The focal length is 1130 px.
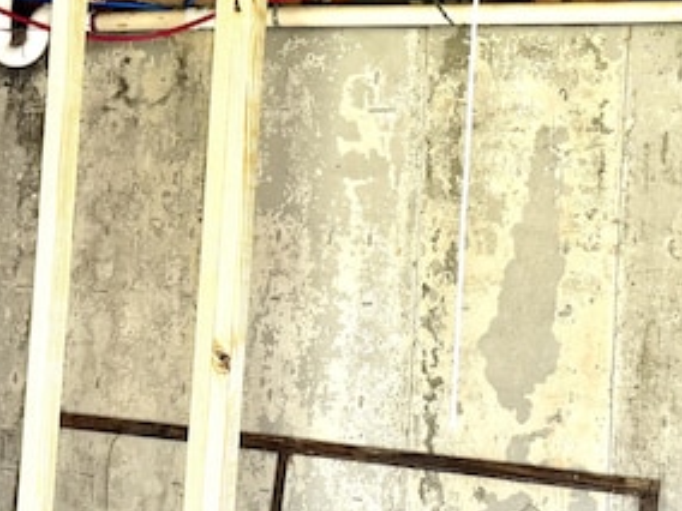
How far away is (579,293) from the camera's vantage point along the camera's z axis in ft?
10.6

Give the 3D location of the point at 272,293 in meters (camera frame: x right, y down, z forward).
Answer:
(-0.21, 0.12, 3.47)

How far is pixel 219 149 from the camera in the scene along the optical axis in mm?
2092

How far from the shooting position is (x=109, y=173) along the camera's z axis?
3626 millimetres

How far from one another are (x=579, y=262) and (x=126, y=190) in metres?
1.44

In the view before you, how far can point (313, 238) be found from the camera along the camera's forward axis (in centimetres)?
344

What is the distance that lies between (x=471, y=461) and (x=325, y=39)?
132 cm

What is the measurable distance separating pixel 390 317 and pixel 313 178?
482mm

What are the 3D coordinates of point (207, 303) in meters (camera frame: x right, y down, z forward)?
(-0.25, 0.09, 2.09)

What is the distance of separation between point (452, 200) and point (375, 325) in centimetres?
44

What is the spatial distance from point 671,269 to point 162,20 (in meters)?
1.69

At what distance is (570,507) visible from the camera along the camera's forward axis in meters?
3.20

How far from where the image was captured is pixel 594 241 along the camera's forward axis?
321 cm

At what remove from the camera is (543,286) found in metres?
3.24

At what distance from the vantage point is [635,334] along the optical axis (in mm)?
3180

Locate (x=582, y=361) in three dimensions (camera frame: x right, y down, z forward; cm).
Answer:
(68, 29, 321)

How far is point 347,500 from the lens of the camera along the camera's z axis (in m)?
3.40

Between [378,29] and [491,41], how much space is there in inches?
13.4

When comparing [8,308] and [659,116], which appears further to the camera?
[8,308]
